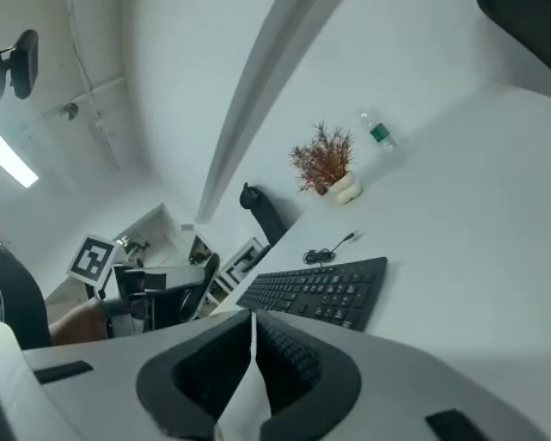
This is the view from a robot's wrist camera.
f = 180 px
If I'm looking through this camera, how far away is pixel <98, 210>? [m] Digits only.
2.15

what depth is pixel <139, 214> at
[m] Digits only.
2.46

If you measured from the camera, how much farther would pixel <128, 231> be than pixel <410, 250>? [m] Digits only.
2.17

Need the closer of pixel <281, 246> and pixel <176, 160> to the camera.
pixel <281, 246>

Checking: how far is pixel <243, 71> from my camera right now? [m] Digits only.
0.73

